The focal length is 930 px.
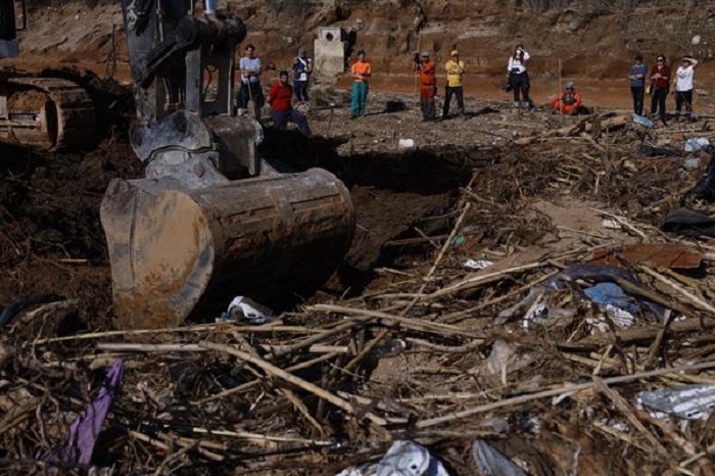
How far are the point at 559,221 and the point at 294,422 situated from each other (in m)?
4.54

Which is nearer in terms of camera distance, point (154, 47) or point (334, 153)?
point (154, 47)

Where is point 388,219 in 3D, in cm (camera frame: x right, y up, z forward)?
(28, 17, 834)

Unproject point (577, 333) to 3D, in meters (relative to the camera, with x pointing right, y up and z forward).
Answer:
(1.22, -0.53, 5.19)

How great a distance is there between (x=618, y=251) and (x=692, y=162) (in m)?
4.10

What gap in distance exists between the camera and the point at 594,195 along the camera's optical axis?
9.20m

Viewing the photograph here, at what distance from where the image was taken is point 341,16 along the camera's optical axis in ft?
93.9

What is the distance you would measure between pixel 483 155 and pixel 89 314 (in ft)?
20.9

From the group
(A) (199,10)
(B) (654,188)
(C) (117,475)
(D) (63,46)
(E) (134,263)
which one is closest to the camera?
(C) (117,475)

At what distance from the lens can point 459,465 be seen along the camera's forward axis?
159 inches

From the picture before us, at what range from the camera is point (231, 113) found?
22.8ft

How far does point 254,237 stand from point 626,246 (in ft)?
8.98

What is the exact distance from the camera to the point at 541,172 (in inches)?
390

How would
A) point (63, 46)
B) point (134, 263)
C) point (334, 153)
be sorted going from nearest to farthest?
point (134, 263), point (334, 153), point (63, 46)

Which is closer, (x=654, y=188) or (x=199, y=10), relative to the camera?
(x=654, y=188)

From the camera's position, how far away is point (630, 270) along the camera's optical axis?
6180 millimetres

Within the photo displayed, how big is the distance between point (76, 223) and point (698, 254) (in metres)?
4.71

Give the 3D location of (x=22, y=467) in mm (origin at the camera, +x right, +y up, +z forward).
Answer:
(-1397, -958, 3898)

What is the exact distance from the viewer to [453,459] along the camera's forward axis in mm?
4066

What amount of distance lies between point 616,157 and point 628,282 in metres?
5.35

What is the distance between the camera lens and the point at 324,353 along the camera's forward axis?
4.91 m

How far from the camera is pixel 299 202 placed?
5957mm

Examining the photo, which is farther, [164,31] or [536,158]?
[536,158]
